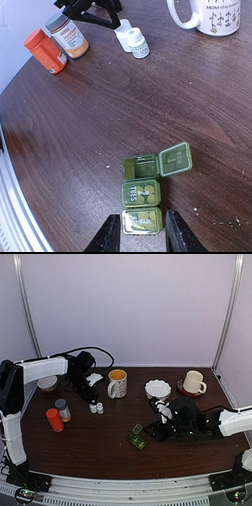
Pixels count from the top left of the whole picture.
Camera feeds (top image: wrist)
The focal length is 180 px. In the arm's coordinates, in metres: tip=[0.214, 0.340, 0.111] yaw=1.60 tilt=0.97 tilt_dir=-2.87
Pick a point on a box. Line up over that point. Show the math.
Box: pixel (142, 202)
Spot straight below the gripper: (172, 217)
Offset right in the image: about -0.026 m
Offset up in the image: about 0.017 m
Image right, in the arm's axes = (cos(yaw), sin(yaw)) = (cos(1.60), sin(1.60)) = (-0.029, 1.000)
Image up, in the arm's axes = (-sin(yaw), cos(yaw)) = (-1.000, -0.029)
Move = offset right * image right + offset up * image up = -0.026 * (-0.029, 1.000) + 0.017 * (-1.000, -0.029) = (-0.016, -0.026) m
New position = tip + move = (0.214, 0.340) + (-0.016, -0.026) = (0.198, 0.314) m
Distance to move = sqrt((-0.016)^2 + (-0.026)^2) = 0.031 m
Lined up already (within 0.02 m)? 0.031 >= 0.02, so no
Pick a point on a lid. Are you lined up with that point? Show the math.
Lid: pixel (175, 159)
Spot straight below the gripper: (172, 217)
Offset right in the image: about 0.012 m
Offset up in the image: about 0.057 m
Image right, in the arm's axes = (cos(yaw), sin(yaw)) = (cos(1.60), sin(1.60)) = (-0.029, 1.000)
Image up, in the arm's axes = (-sin(yaw), cos(yaw)) = (-1.000, -0.029)
Move = offset right * image right + offset up * image up = 0.012 * (-0.029, 1.000) + 0.057 * (-1.000, -0.029) = (-0.057, 0.010) m
New position = tip + move = (0.214, 0.340) + (-0.057, 0.010) = (0.157, 0.350) m
Distance to move = sqrt((-0.057)^2 + 0.010^2) = 0.058 m
Lined up (within 0.02 m)? 0.058 >= 0.02, so no
